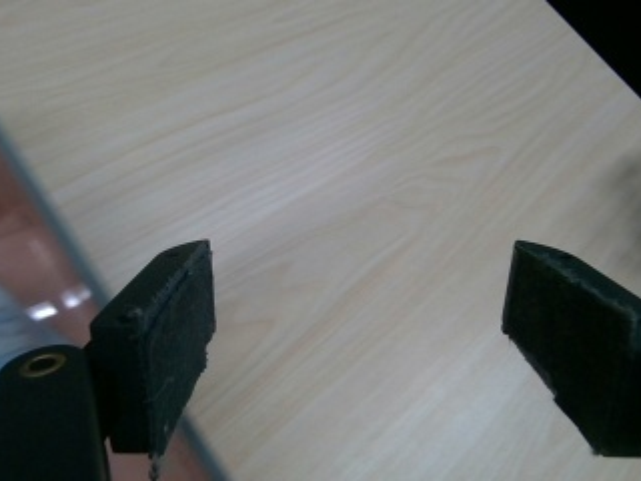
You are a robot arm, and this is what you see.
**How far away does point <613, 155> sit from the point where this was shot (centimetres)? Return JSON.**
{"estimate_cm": 40.0}

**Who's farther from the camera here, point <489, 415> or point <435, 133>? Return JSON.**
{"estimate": "point <435, 133>"}

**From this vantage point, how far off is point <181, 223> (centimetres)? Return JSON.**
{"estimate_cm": 25.9}

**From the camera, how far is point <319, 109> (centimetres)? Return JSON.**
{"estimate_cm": 32.2}

